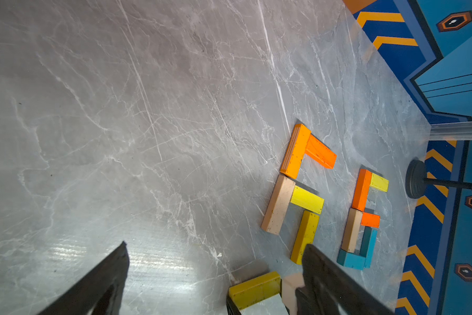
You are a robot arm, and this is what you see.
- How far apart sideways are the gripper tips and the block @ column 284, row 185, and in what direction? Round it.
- 4 inches to the right
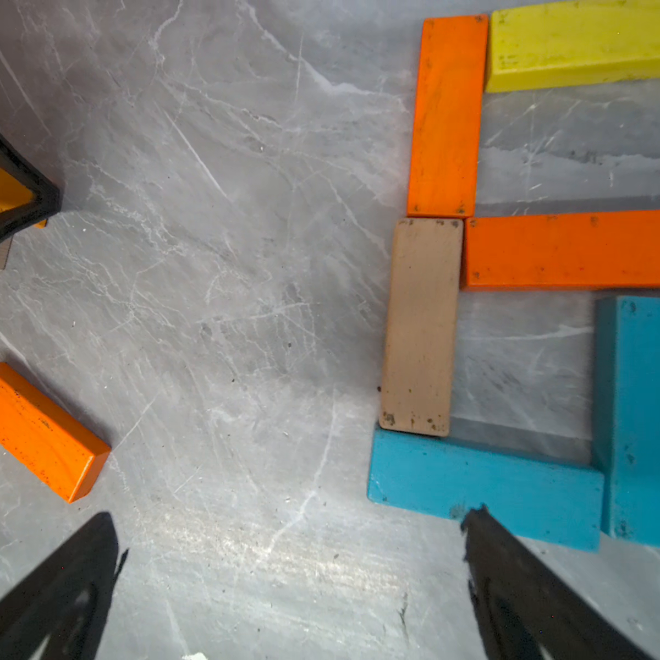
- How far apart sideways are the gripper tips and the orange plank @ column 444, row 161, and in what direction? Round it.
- 3 inches to the right
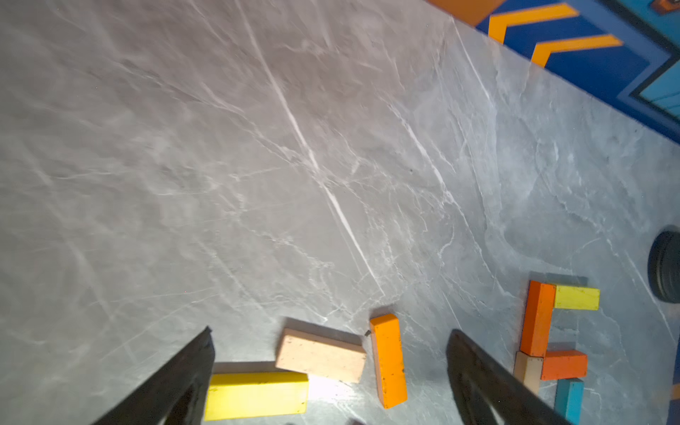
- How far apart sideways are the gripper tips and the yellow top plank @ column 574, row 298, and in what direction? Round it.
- 13 inches to the right
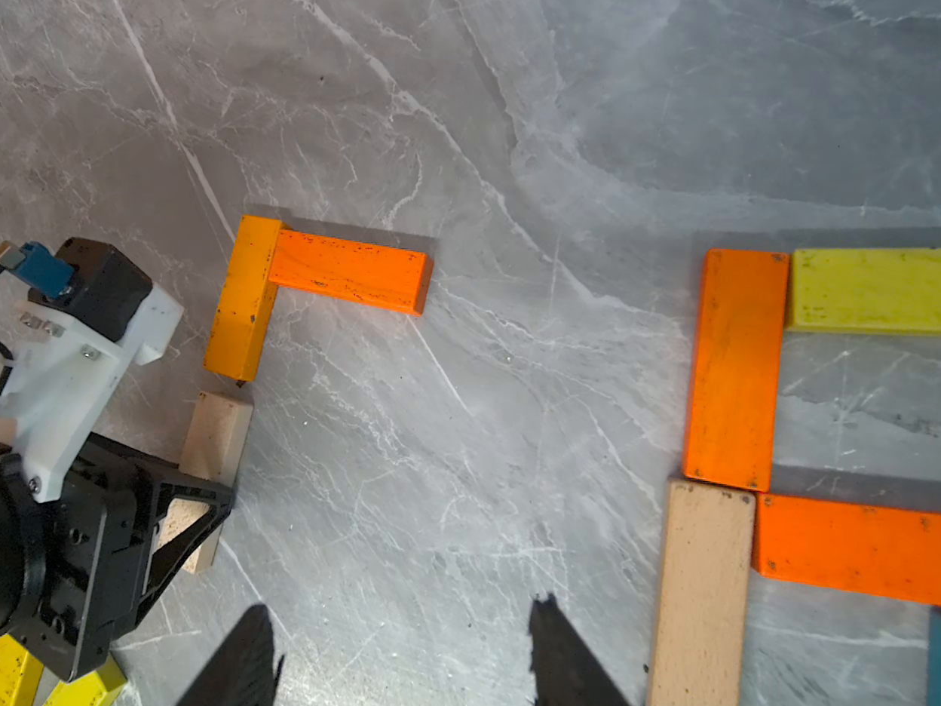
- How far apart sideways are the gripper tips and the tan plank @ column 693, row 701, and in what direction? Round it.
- 4 inches to the right
